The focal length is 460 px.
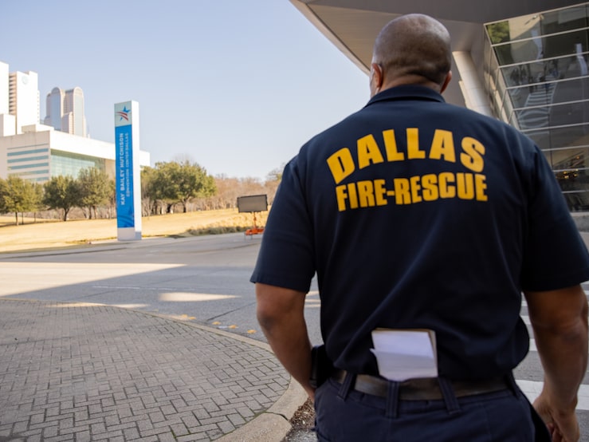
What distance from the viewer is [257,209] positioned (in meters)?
31.9

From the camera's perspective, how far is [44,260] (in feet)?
70.7

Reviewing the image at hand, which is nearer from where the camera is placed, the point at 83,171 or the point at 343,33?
the point at 343,33

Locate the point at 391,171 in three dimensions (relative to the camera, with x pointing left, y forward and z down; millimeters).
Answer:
(-283, 1345, -145)

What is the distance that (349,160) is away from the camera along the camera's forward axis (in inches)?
54.9

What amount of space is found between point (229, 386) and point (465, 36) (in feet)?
93.0

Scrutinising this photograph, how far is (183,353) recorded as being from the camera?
5.30m

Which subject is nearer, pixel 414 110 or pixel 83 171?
pixel 414 110

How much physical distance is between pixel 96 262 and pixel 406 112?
19519mm

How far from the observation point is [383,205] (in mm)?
1343

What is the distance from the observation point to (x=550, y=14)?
23.5m

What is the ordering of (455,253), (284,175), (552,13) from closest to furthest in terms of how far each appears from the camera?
(455,253) < (284,175) < (552,13)

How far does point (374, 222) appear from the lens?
1351mm

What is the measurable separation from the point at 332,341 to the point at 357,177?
517 mm

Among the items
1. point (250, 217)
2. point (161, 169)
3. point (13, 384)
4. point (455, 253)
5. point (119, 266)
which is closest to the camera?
point (455, 253)

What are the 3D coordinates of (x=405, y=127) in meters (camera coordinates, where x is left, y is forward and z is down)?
(-0.33, 1.36, -0.28)

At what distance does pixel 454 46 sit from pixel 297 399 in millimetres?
30392

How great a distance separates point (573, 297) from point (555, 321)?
0.29 feet

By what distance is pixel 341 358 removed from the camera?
141 centimetres

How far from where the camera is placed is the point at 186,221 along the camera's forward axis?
5617 centimetres

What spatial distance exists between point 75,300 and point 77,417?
23.1 ft

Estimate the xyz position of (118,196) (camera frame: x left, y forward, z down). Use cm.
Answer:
(1282, 3385, -177)

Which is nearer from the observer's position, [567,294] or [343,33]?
[567,294]
